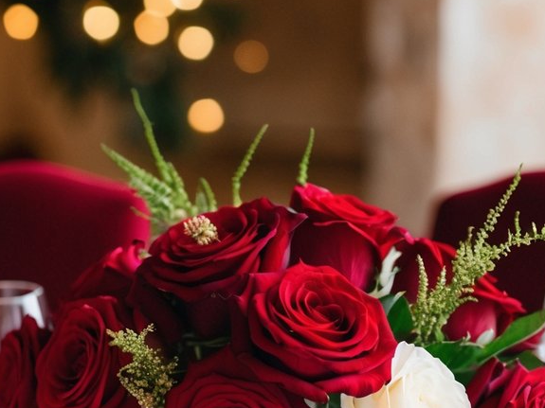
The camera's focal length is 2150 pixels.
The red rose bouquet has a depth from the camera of 1.03 m.
